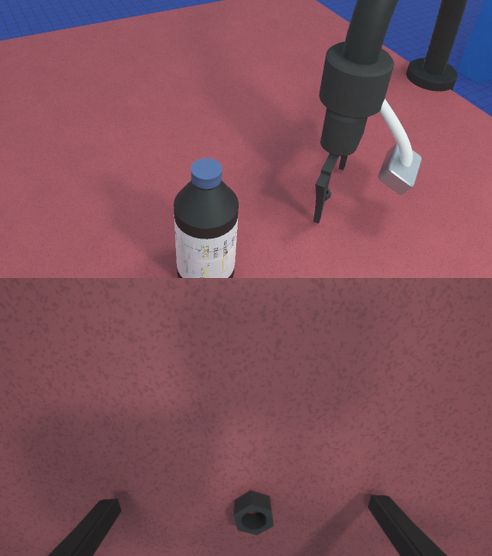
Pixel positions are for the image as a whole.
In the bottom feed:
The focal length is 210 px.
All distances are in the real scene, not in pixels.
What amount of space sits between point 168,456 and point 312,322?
0.238 feet

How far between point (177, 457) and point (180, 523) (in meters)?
0.04

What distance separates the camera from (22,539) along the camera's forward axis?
10.8 centimetres

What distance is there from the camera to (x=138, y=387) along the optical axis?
0.08 meters

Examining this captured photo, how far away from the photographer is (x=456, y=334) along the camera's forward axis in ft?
0.23

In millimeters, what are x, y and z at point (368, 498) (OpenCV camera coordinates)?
(56, 37, 97)

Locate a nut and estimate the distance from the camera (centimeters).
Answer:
(255, 519), 9.8 centimeters

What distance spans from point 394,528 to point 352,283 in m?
0.08

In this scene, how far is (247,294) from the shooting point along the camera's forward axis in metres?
0.06

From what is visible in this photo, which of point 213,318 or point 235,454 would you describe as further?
point 235,454

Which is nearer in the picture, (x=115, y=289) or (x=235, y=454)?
(x=115, y=289)

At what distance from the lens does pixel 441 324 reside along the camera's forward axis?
0.222 ft

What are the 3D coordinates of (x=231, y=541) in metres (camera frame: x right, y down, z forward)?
(-0.008, 0.064, 0.109)

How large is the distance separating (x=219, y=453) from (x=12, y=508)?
10.2 centimetres

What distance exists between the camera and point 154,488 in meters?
0.10

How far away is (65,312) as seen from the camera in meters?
0.07

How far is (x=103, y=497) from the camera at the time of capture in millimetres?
97
